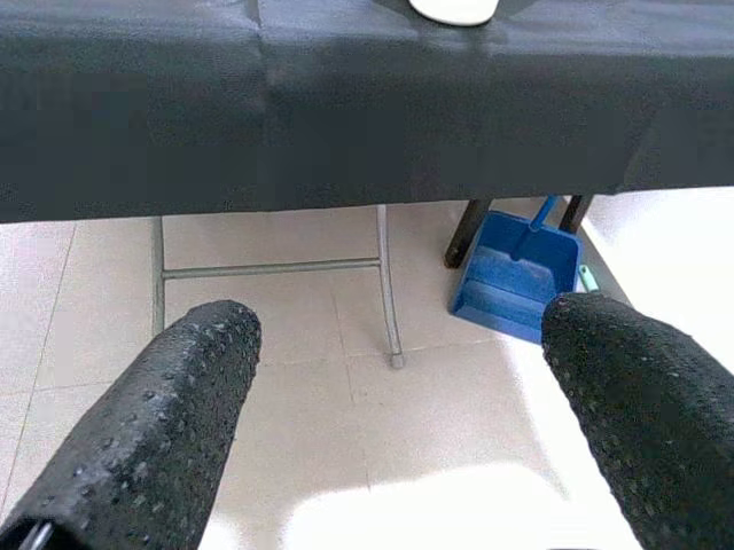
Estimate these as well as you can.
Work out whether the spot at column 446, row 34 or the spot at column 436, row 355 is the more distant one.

The spot at column 436, row 355

